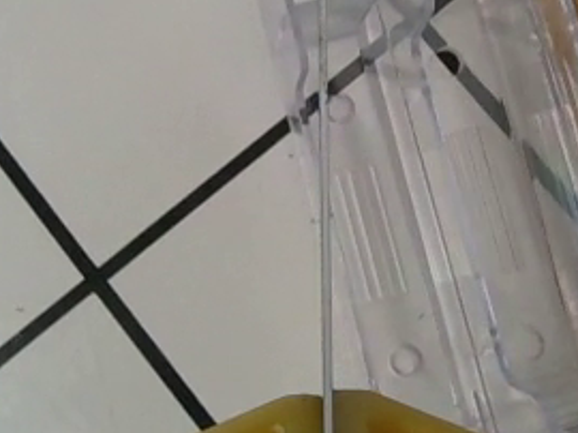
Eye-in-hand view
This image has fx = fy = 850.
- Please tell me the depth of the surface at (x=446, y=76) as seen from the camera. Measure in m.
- It's 0.202 metres away.
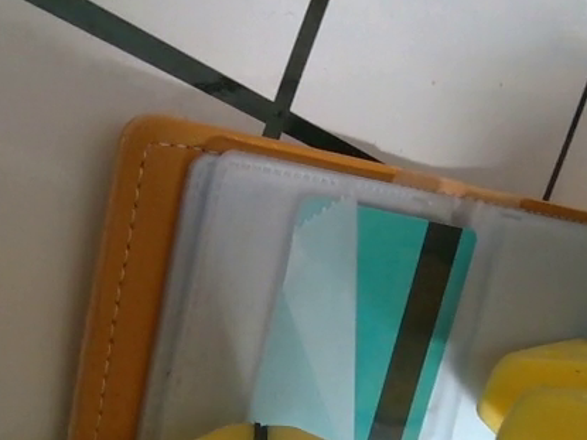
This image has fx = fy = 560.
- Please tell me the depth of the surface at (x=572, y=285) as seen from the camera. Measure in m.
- It's 0.144 metres away.
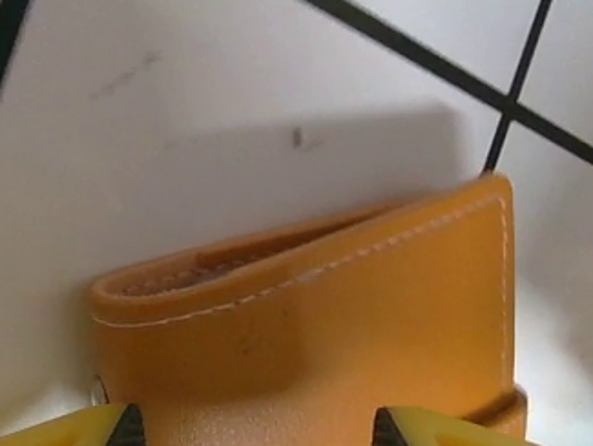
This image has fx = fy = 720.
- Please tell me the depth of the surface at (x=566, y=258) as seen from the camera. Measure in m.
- It's 0.177 metres away.
